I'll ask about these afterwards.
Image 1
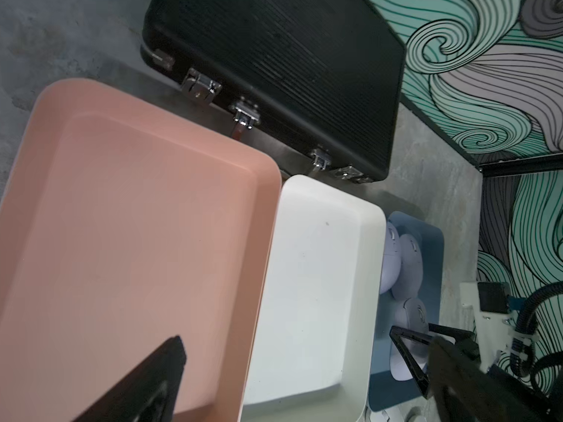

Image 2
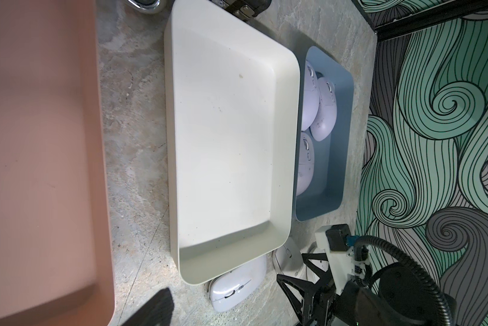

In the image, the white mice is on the right.
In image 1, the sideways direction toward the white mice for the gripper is right.
